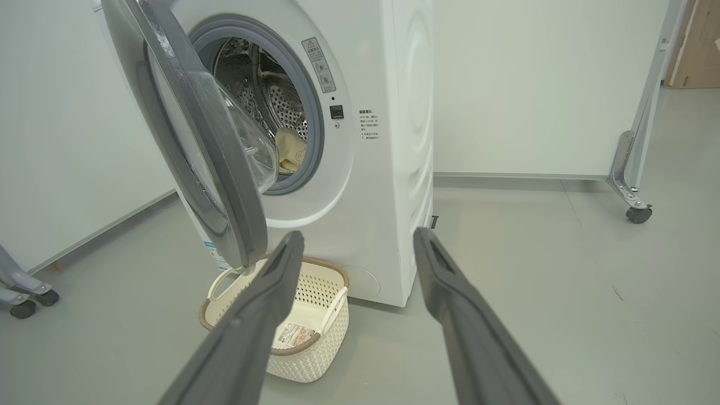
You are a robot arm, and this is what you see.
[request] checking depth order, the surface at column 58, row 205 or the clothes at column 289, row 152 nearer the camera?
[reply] the clothes at column 289, row 152
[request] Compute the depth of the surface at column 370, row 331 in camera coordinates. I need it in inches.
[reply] approx. 24.7 in
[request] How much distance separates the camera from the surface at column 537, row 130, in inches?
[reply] approx. 37.0 in
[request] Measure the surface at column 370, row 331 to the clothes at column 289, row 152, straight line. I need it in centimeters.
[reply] approx. 46.3 cm
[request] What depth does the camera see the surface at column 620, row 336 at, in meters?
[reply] approx. 0.533 m
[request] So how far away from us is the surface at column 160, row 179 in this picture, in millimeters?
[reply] approx. 1374 mm
